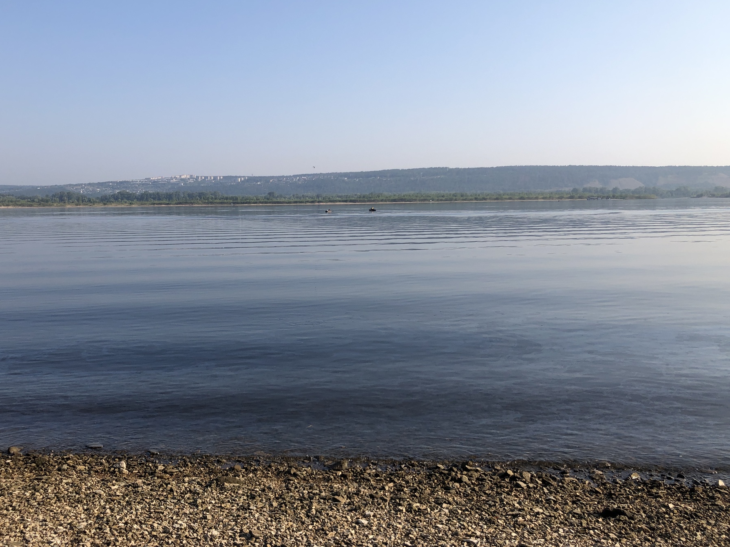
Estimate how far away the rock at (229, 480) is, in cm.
910.9
